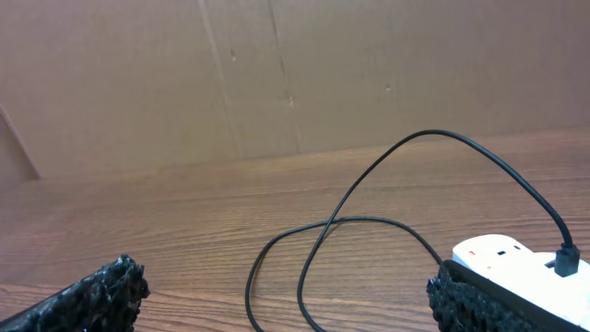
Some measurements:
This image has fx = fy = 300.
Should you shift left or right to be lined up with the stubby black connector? right
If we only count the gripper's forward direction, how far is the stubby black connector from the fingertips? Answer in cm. 10.2 cm
